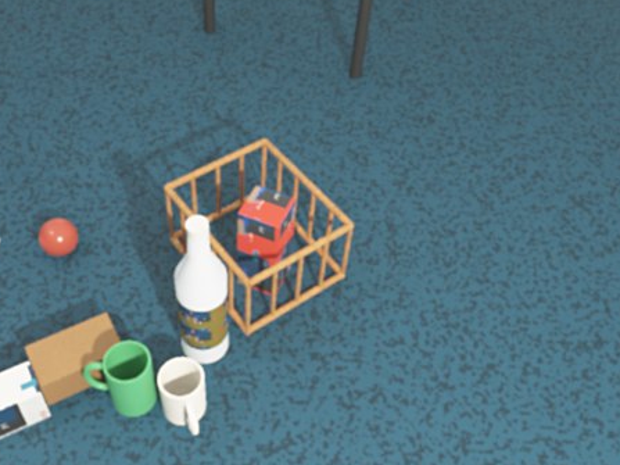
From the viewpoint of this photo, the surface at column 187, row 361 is 1078 mm away.
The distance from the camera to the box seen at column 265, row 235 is 1147 mm.
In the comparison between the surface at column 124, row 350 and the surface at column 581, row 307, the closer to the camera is the surface at column 124, row 350.
